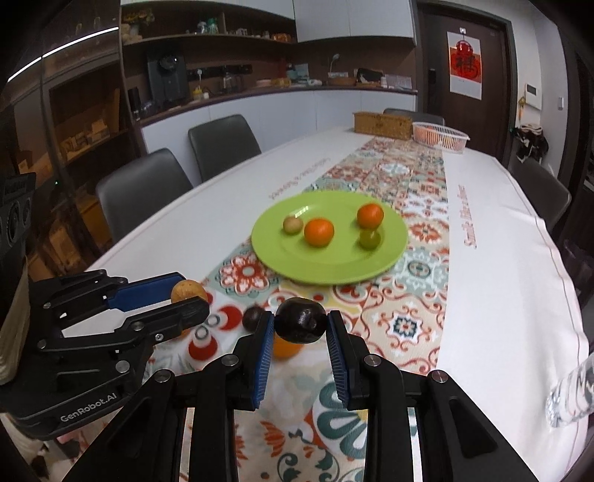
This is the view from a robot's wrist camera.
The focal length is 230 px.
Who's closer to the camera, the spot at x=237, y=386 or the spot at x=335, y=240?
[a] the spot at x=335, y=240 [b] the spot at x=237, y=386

b

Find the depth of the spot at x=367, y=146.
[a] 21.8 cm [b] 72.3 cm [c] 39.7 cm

b

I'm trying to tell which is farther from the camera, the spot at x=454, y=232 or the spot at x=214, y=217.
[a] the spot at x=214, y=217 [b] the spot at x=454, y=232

a

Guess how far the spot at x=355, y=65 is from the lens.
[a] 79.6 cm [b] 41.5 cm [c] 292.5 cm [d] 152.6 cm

d

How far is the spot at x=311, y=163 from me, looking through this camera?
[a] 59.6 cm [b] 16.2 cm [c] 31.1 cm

a

